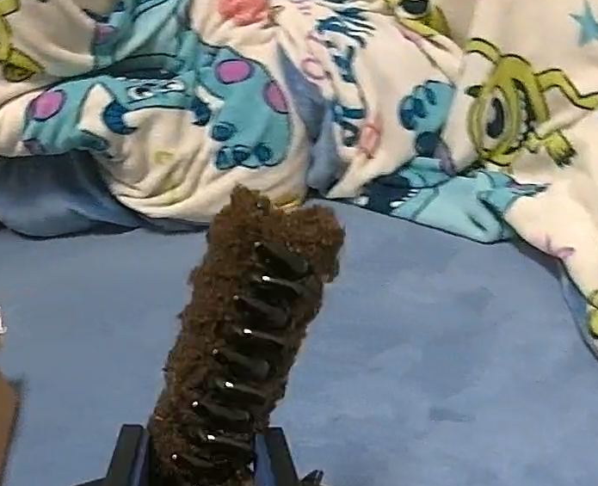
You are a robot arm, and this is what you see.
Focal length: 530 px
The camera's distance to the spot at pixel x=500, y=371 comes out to 41cm.
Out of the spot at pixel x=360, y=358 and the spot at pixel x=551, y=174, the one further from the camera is the spot at pixel x=551, y=174.
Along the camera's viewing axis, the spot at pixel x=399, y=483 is 34cm out.
